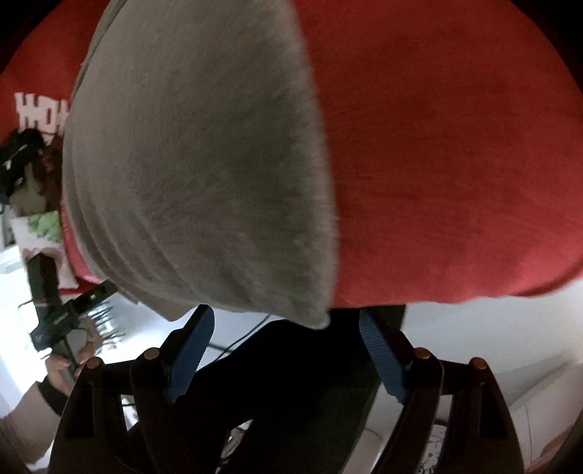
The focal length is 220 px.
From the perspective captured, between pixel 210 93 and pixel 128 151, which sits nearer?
pixel 210 93

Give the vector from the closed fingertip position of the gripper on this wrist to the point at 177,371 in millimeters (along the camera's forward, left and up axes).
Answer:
(-57, 44, -13)

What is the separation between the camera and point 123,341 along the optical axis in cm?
241.8

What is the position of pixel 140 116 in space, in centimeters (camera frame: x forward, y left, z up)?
(6.0, 5.4, 4.9)

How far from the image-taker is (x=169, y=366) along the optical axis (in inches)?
2.68

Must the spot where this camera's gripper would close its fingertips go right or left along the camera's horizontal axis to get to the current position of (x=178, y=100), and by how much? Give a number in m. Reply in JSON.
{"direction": "left", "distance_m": 0.034}

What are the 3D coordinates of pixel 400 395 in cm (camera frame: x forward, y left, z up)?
(6.4, -4.3, -5.6)

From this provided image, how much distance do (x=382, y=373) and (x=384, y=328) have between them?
0.071 ft

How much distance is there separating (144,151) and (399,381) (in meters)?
0.131

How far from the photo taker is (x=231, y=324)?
0.933 m

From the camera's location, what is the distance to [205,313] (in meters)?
0.107

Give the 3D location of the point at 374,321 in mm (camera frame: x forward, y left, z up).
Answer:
(99, -43, -35)

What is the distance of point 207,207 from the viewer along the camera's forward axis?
7.2 centimetres

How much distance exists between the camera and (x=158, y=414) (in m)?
0.046

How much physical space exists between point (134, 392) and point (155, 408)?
12mm

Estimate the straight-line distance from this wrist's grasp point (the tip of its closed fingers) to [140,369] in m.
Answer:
0.087

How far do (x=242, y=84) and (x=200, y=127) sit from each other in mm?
18

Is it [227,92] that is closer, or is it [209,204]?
[227,92]

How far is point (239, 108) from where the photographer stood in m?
0.049

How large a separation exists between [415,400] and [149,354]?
0.325 feet

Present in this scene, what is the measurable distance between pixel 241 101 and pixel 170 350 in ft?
0.302

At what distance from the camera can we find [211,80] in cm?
4.6

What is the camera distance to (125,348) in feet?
7.860

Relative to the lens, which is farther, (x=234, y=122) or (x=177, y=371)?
(x=177, y=371)
